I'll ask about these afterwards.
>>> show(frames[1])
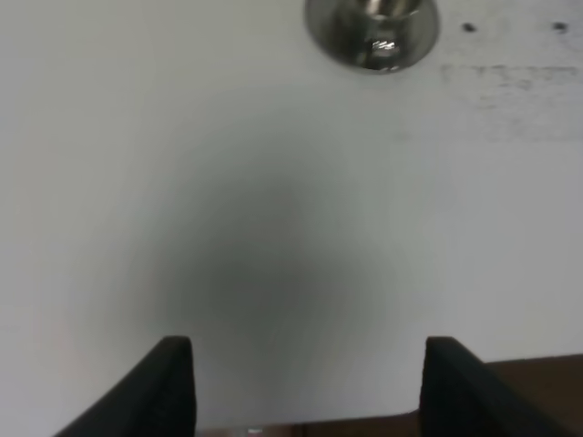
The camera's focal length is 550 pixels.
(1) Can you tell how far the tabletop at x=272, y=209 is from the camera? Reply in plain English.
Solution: From where the picture was taken, the tabletop at x=272, y=209 is about 360 millimetres away.
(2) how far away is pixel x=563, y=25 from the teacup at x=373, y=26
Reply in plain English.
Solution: The vector from the teacup at x=373, y=26 to pixel x=563, y=25 has a length of 174 millimetres.
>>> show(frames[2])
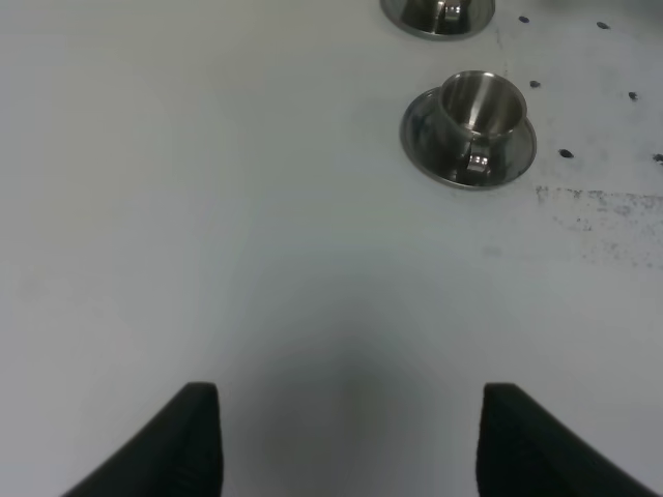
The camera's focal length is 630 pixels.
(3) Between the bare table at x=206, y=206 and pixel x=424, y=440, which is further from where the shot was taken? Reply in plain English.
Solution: Looking at pixel x=424, y=440 and the bare table at x=206, y=206, the one further back is the bare table at x=206, y=206.
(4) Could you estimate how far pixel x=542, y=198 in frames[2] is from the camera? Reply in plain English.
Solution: The camera sees pixel x=542, y=198 in frames[2] at a depth of 466 millimetres.
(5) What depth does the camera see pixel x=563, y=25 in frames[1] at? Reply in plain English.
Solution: The z-distance from the camera to pixel x=563, y=25 in frames[1] is 445 millimetres.
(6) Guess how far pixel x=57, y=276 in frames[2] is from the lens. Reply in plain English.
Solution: Pixel x=57, y=276 in frames[2] is at a depth of 395 millimetres.
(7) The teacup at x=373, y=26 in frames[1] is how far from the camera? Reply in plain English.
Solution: The teacup at x=373, y=26 in frames[1] lies at roughly 382 millimetres from the camera.
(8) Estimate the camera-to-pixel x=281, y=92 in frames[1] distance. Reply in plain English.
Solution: The estimated depth of pixel x=281, y=92 in frames[1] from the camera is 396 millimetres.
